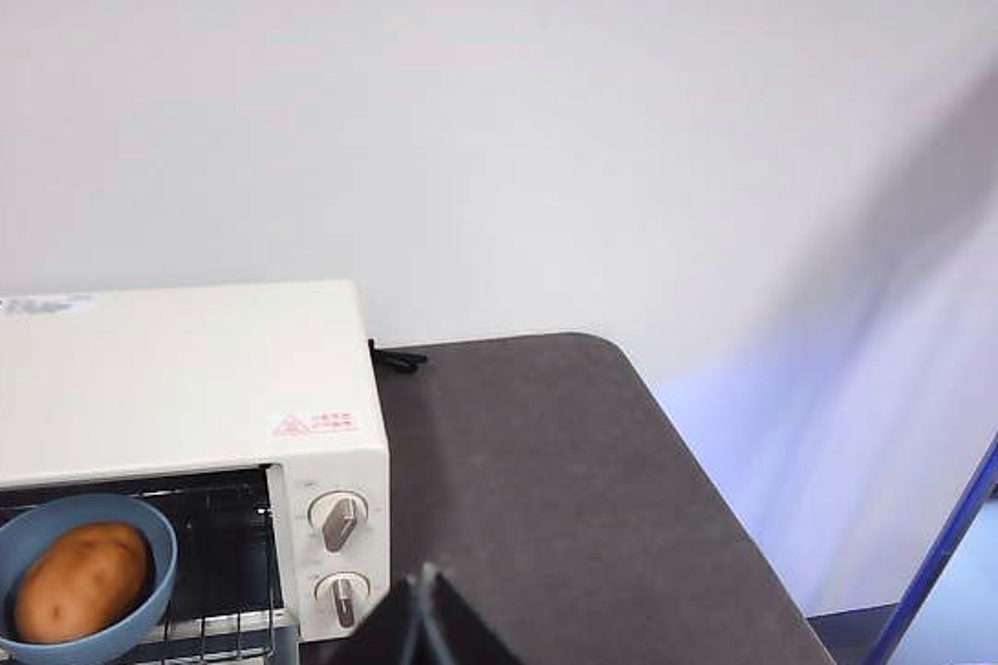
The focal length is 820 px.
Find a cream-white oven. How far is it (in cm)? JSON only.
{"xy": [103, 392], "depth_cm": 51.4}
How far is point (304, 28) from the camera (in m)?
0.704
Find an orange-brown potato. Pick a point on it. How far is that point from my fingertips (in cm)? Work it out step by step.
Where the fingertips would meet: pixel (425, 596), depth: about 13.4 cm
Orange-brown potato: pixel (79, 579), depth: about 49.8 cm
Forward = object depth - fingertip depth = 49.8 - 13.4 = 36.4 cm
Right of the fingertips: about -20.8 cm
Down from the fingertips: about 6.0 cm
Distance = sqrt(forward^2 + right^2 + down^2) = sqrt(36.4^2 + (-20.8)^2 + 6.0^2) = 42.4 cm
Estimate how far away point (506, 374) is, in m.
0.914
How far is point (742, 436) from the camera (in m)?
1.164
